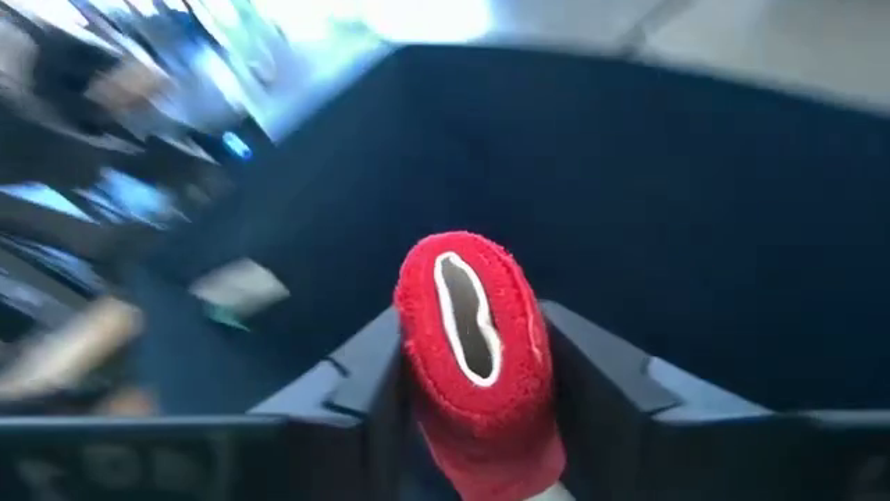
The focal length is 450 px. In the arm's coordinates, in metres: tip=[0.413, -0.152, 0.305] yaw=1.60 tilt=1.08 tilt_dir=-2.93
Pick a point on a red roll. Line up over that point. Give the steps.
Red roll: pixel (466, 327)
Going straight down, the gripper lands at: (486, 328)
Error right in the image: about 0.001 m
Error up in the image: about -0.012 m
Image right, in the arm's axes = (cos(yaw), sin(yaw)) = (cos(1.60), sin(1.60)) = (-0.029, 1.000)
Image up, in the arm's axes = (-sin(yaw), cos(yaw)) = (-1.000, -0.029)
Move = error right * image right + error up * image up = 0.001 * (-0.029, 1.000) + (-0.012) * (-1.000, -0.029) = (0.012, 0.001) m
Target = tip + move = (0.413, -0.152) + (0.012, 0.001) = (0.425, -0.151) m
Distance to move = sqrt(0.012^2 + 0.001^2) = 0.012 m
Lined up already (within 0.02 m)? 0.012 < 0.02, so yes
